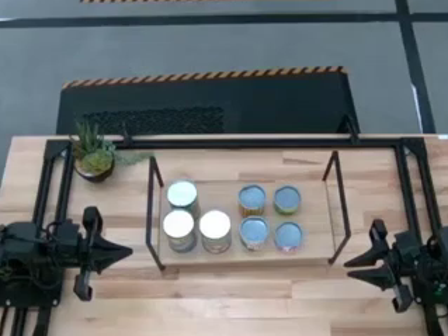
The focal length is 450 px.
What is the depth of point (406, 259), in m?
0.809
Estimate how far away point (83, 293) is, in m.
0.809
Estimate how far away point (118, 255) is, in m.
0.869
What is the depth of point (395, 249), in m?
0.854
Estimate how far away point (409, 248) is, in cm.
79.4
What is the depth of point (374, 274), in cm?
84.1
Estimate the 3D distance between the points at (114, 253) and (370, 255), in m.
0.495
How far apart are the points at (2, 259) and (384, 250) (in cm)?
73.3
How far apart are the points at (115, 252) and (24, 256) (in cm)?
16.2
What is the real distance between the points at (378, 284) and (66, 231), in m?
0.594
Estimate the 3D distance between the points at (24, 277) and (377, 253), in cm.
70.3
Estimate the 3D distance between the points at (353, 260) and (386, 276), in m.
0.070
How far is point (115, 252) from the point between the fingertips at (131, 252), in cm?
3.0
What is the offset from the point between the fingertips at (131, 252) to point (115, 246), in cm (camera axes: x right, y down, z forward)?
-2.9, -1.1, -0.4
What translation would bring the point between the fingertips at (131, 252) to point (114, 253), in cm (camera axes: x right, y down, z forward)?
-3.0, 0.1, -1.3
